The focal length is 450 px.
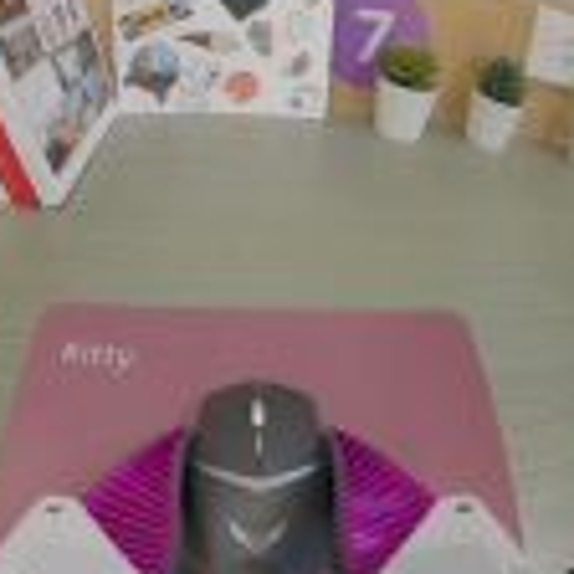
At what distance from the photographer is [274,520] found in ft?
0.410

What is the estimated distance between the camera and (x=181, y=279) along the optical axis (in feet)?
0.914

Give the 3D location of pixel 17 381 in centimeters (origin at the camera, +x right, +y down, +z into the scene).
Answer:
(-14.9, 5.6, 21.6)

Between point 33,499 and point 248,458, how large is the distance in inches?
5.04

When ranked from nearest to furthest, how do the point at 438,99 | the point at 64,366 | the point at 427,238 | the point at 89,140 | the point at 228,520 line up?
the point at 228,520, the point at 64,366, the point at 427,238, the point at 89,140, the point at 438,99

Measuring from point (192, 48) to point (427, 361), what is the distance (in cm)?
34.9

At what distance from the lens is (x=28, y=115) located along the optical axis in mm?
267

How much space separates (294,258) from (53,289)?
0.161 m

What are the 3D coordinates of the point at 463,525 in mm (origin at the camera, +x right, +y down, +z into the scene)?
(43, 56, 89)

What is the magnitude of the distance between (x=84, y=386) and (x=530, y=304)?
0.294m

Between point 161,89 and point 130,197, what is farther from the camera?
point 161,89

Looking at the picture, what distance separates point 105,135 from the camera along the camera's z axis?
0.392 metres

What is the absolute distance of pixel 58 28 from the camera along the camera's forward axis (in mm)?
299

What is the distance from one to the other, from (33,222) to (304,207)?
0.693ft

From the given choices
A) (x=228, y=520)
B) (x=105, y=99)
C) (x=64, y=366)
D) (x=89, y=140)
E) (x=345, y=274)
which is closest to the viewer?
(x=228, y=520)

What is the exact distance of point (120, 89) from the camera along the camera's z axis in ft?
1.323

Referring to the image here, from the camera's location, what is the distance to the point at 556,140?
1.568 ft

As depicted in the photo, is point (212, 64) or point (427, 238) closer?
point (427, 238)

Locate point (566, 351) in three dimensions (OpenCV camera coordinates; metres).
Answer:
(0.193, 0.047, 0.263)

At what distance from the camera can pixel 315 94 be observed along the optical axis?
420mm

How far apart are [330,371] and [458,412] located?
0.250ft

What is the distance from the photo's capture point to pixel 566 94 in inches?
16.90

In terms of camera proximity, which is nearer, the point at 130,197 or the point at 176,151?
the point at 130,197
